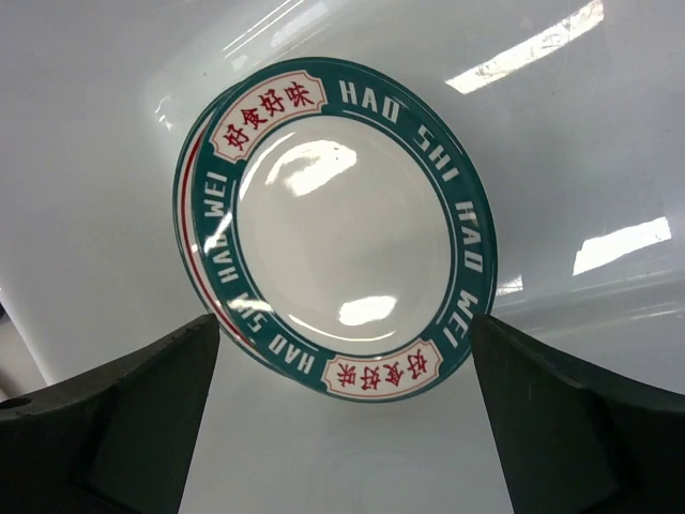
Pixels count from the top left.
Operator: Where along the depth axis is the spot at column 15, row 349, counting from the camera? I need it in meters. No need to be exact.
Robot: 0.55m.
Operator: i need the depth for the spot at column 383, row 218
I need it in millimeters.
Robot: 235mm.
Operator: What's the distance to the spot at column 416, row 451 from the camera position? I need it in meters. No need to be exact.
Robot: 0.33m.
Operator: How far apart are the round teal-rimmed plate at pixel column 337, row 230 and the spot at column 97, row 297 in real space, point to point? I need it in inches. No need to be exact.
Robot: 6in.
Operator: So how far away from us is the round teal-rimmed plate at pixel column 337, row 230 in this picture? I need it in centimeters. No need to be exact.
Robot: 25cm.
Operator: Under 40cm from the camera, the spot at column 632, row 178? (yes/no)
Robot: Yes.
